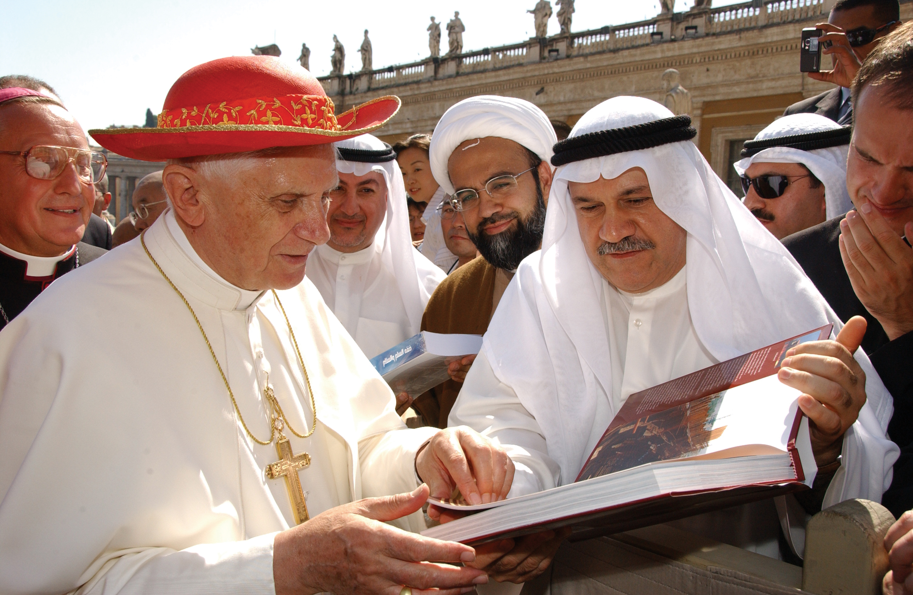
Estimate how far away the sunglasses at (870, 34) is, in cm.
187.4
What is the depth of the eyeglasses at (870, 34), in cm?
187.4
